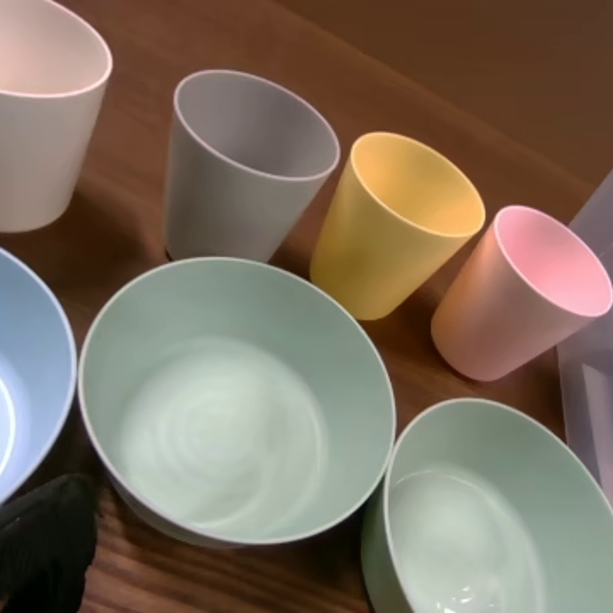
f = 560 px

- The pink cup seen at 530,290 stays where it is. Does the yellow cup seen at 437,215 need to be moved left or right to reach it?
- right
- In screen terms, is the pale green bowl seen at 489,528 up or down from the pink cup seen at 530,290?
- down
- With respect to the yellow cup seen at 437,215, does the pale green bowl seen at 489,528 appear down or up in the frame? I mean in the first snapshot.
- down
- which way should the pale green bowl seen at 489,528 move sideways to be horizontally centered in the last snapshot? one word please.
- left
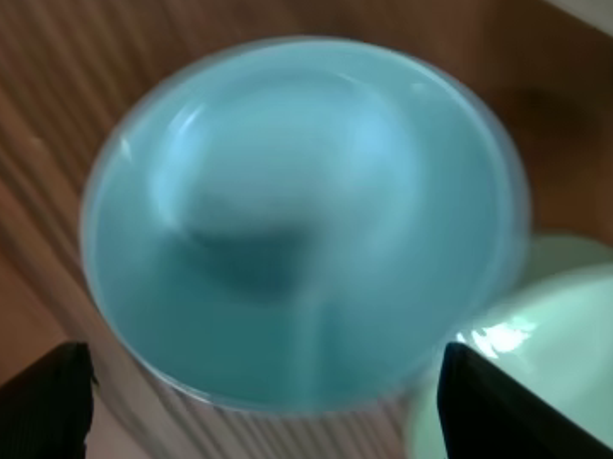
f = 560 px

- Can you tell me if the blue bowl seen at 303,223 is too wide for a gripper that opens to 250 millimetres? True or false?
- false
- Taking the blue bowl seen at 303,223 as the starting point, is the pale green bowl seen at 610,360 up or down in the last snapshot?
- down
